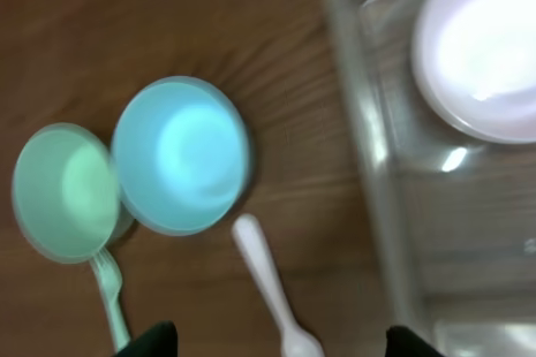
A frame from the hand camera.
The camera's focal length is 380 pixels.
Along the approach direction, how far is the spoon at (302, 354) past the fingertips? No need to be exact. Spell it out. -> Sixteen centimetres
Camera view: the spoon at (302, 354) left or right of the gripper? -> Right
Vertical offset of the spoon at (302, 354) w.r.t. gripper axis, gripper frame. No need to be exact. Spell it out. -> Down: eighteen centimetres
